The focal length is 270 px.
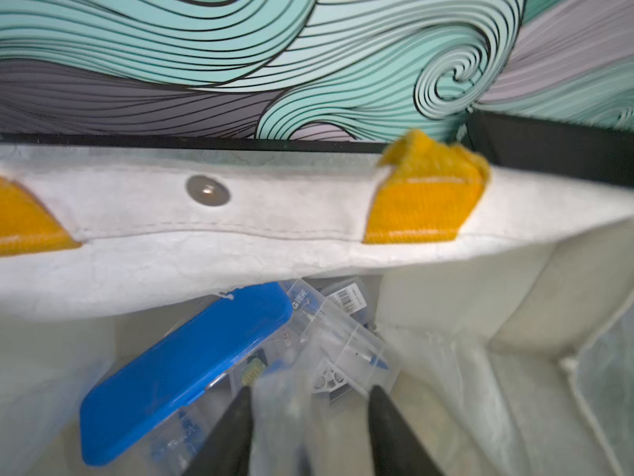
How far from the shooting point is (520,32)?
328 millimetres

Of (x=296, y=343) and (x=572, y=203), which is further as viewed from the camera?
(x=296, y=343)

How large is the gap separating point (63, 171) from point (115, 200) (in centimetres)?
1.4

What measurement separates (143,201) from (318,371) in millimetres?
183

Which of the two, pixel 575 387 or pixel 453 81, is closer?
pixel 575 387

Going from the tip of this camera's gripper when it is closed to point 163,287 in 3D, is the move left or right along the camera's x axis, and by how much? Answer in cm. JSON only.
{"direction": "left", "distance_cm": 6.3}

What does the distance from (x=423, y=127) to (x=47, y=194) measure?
1.468 ft

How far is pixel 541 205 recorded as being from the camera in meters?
0.095

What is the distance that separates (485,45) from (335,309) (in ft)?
1.158

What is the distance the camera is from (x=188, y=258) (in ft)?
0.336

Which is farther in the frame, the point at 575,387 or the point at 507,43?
the point at 507,43

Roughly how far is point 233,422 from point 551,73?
1.731 feet

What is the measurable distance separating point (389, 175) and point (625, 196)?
80 mm

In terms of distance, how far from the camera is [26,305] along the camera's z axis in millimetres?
99

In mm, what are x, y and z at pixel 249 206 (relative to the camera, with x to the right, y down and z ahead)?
(-24, -10, 92)

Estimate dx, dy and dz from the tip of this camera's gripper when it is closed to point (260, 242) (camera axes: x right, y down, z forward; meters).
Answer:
(-0.019, -0.051, 0.004)

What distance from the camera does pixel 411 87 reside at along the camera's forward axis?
1.209ft

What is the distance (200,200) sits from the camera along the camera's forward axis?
0.295 feet

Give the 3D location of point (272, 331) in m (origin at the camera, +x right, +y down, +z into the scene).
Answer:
(-0.035, 0.068, 0.205)

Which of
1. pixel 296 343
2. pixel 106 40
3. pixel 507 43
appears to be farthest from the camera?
pixel 507 43

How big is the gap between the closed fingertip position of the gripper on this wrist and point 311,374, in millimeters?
130

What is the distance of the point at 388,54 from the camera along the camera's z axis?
1.084 feet

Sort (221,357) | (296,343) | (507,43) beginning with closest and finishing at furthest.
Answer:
1. (221,357)
2. (296,343)
3. (507,43)

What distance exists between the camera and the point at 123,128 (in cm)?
36.1

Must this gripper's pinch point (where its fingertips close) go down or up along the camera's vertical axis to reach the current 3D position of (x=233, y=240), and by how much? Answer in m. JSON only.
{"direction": "up", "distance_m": 0.051}

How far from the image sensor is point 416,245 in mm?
101

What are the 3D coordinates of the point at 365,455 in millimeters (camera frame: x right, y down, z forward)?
(35, 144, 187)
